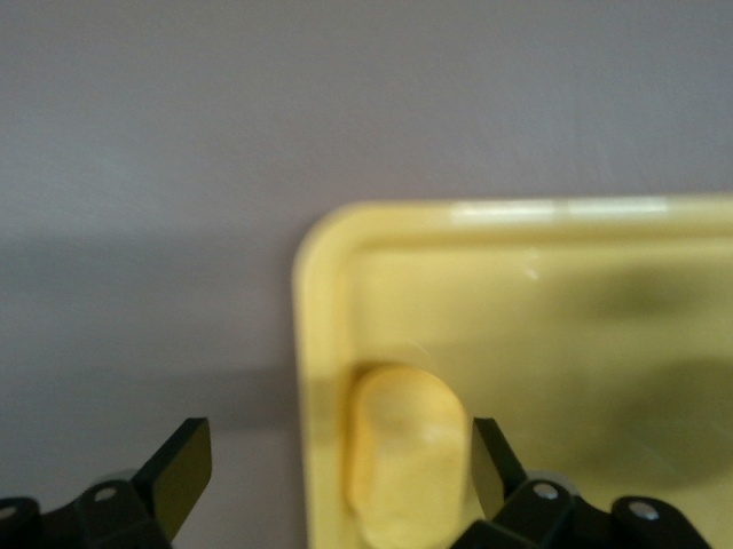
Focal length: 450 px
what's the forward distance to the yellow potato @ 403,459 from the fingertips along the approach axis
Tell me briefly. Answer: Roughly 50 mm.
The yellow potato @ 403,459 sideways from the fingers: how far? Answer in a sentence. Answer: That's 27 mm to the right.
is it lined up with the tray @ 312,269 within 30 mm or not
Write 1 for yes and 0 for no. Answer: 0
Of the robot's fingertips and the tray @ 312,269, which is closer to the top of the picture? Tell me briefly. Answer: The tray @ 312,269 is closer to the top edge than the robot's fingertips.
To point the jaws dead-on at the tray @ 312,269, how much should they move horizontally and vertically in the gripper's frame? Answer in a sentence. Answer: It's 18 mm to the left and 62 mm up.
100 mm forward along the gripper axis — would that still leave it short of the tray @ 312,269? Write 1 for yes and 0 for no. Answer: 0
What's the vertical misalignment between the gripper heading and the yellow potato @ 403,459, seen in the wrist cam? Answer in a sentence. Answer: The yellow potato @ 403,459 is 31 mm down.
